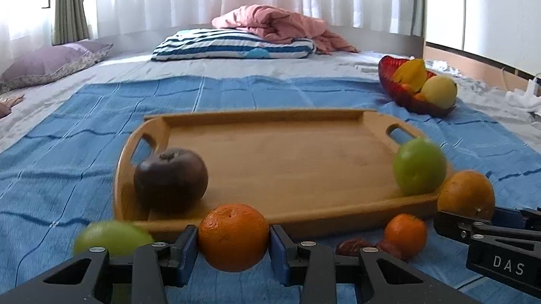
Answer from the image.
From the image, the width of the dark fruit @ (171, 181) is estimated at 6.3 cm.
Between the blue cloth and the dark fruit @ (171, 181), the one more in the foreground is the dark fruit.
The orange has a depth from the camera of 16.5 cm.
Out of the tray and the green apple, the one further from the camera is the tray.
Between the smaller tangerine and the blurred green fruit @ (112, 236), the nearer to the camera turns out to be the blurred green fruit.
